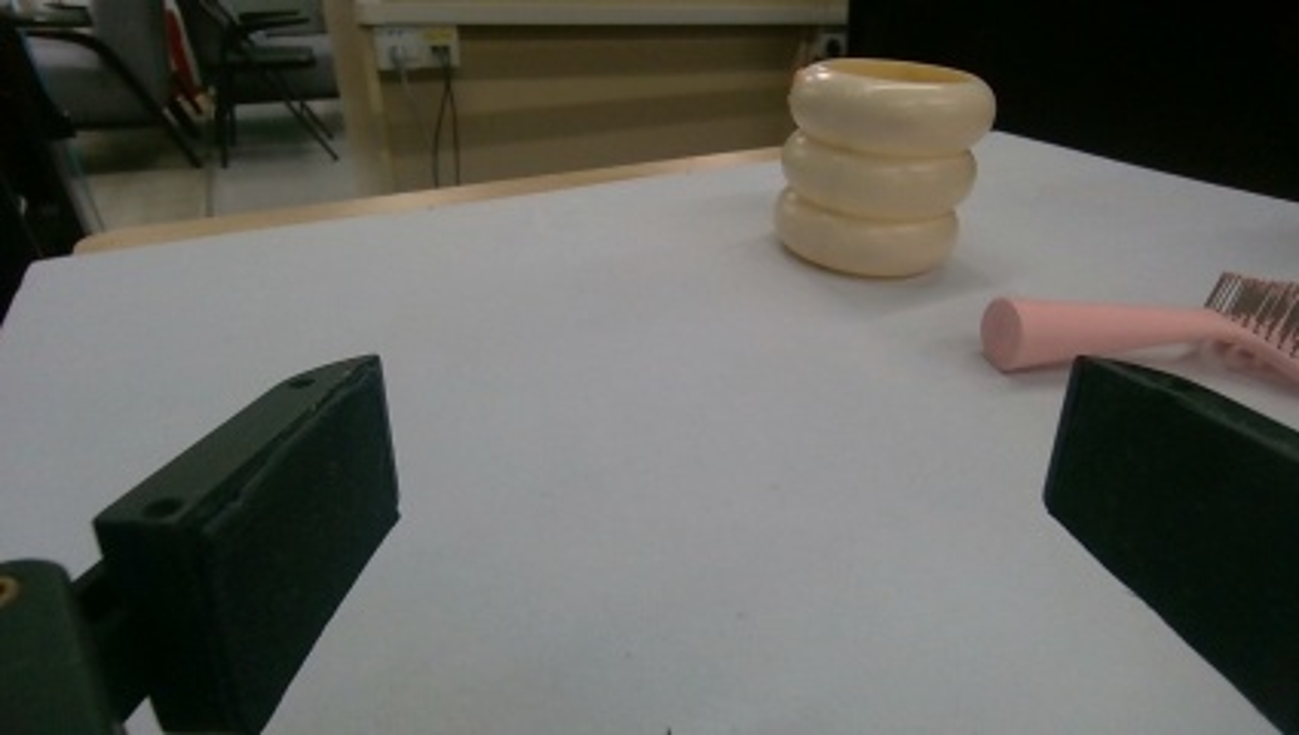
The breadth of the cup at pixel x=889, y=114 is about 9.9 cm.
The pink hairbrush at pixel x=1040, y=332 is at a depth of 27.0 cm.
